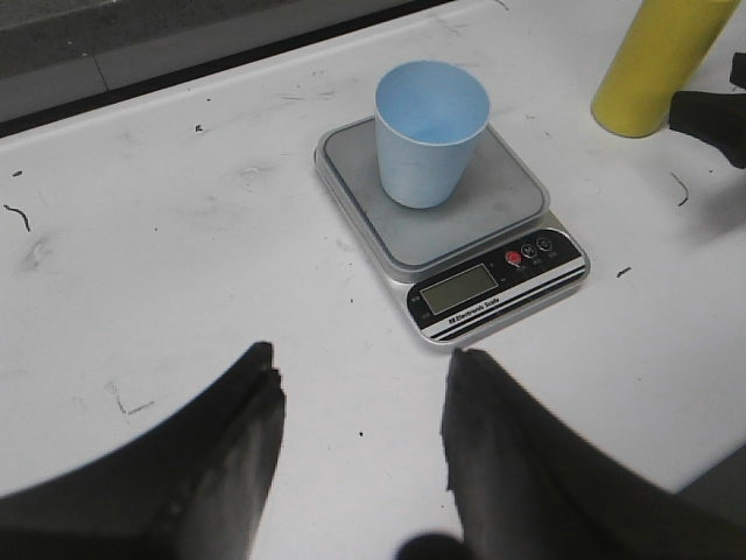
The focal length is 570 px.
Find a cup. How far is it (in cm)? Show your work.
Pixel: (431, 104)
Opposite edges: (432, 61), (432, 207)
Span in the image = 207 - 61 = 146 px
Real span ≈ 10.0 cm
Distance from the camera = focal length · real span / span in the image = 570 · 10.0 / 146 = 39.0 cm
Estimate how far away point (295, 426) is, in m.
0.371
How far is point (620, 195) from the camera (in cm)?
49.1
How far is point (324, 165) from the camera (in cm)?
44.6
